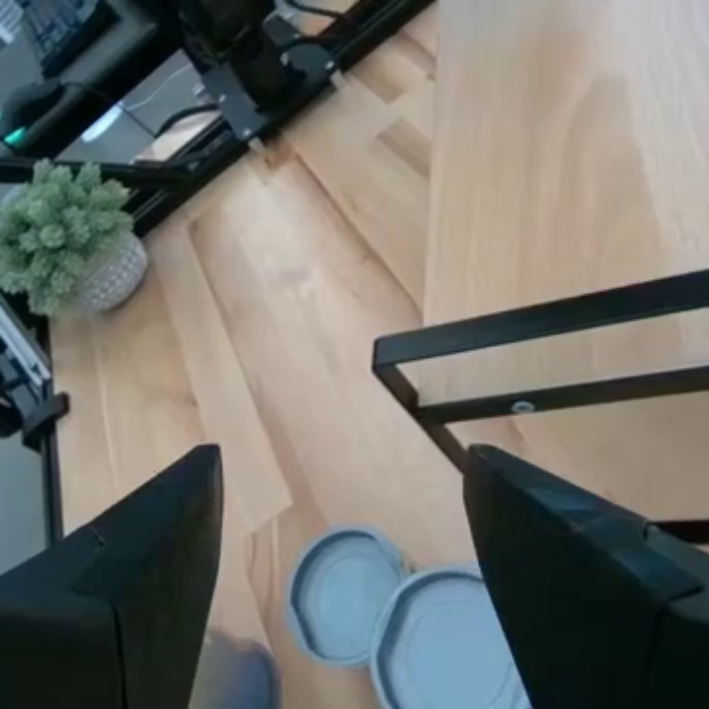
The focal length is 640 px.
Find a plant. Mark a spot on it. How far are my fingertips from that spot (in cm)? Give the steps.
Where the fingertips would meet: pixel (355, 468), depth ≈ 10.9 cm
Plant: pixel (58, 225), depth ≈ 57.3 cm
Ahead = object depth - fingertip depth = 57.3 - 10.9 = 46.4 cm
Right of the fingertips ≈ -22.2 cm
Down from the fingertips ≈ -13.9 cm
Total distance = √(ahead² + right² + down²) = √(46.4² + (-22.2)² + (-13.9)²) = 53.3 cm
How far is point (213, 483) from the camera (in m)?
0.09
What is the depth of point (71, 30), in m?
1.01
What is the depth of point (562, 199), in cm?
23.7
